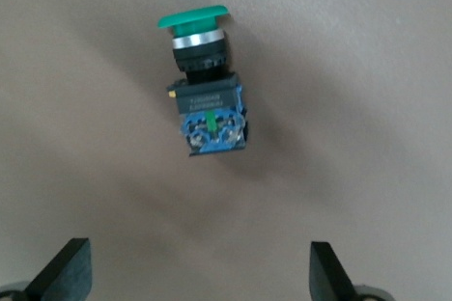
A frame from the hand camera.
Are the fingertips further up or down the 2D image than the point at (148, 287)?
up

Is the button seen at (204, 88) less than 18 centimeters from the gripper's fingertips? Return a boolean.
true

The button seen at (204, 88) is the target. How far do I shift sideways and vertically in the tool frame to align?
0.2 centimeters to the left / 6.9 centimeters up

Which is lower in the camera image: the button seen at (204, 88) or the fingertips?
the fingertips

